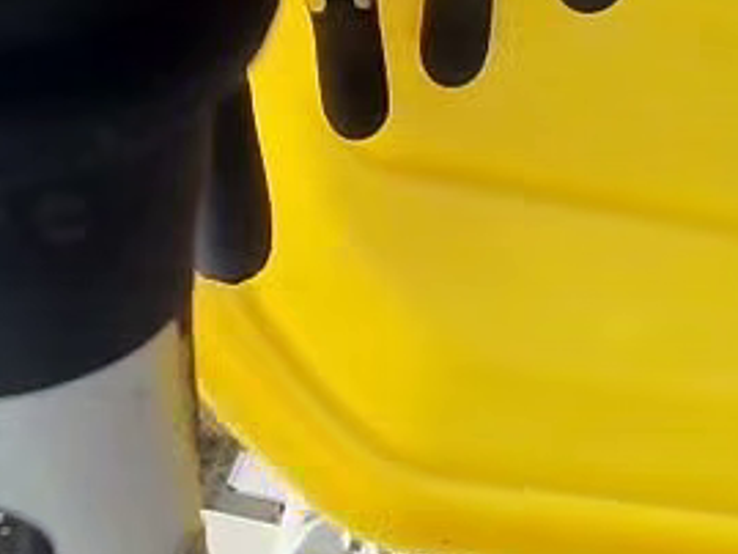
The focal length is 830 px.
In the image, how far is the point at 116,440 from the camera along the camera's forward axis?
6.4 centimetres

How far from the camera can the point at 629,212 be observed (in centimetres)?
20.0

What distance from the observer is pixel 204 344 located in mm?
158

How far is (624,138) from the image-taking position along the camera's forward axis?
19.0 cm

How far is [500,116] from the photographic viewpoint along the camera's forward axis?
18.3 cm

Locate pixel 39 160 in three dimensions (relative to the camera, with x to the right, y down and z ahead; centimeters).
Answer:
(-2.0, -0.7, 4.9)

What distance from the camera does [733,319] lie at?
0.20 metres

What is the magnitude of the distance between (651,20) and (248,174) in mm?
101

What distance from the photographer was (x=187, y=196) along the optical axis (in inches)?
2.34

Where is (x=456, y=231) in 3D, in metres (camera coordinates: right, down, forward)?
(0.019, -0.010, 0.188)

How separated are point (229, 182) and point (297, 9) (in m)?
0.05

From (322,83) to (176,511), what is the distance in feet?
0.32

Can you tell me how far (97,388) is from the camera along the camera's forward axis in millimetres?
62

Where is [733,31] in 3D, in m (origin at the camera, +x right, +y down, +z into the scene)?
(0.079, -0.054, 0.184)

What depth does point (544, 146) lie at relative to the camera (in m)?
0.19
